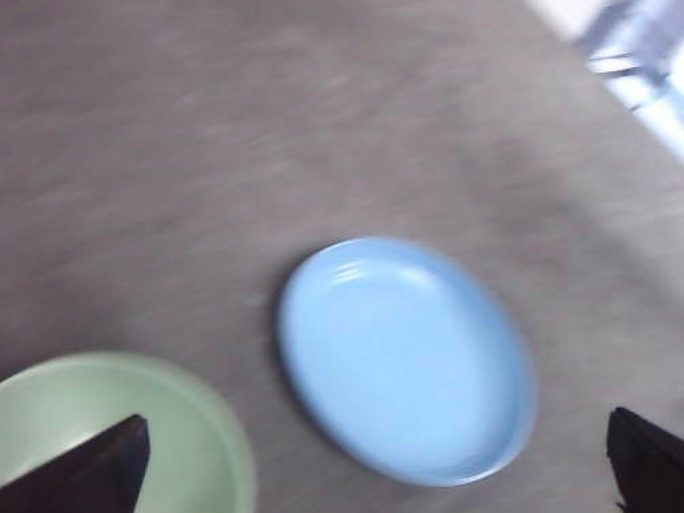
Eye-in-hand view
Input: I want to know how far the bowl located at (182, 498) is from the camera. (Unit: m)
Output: About 0.347 meters.
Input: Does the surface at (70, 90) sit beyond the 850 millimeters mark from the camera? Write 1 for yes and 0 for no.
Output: 0
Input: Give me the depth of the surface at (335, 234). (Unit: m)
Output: Approximately 0.521 meters.
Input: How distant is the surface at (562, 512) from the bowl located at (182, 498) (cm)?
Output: Roughly 27.3 centimeters in a straight line.
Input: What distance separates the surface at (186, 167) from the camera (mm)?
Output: Approximately 498 millimeters.
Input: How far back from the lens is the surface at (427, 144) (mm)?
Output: Its depth is about 653 millimeters.
